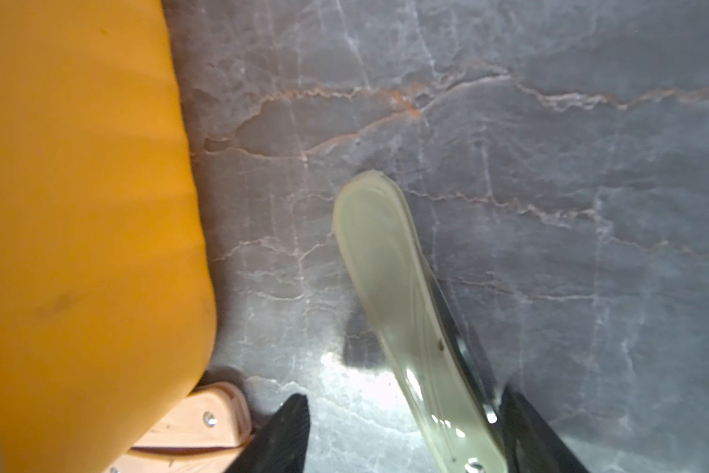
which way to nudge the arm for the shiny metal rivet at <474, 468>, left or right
Right.
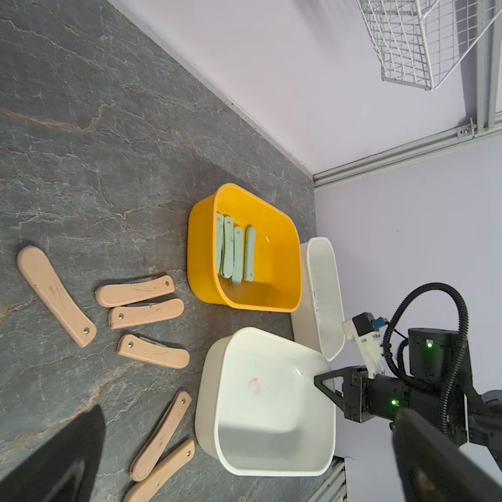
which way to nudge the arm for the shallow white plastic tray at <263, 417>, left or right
Right.
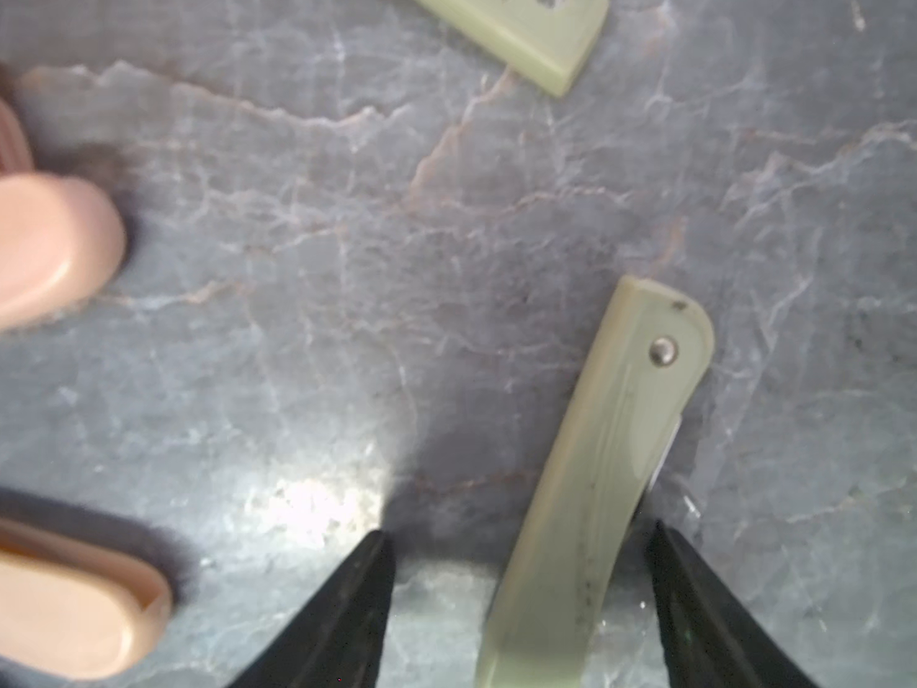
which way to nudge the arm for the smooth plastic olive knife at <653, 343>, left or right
Right.
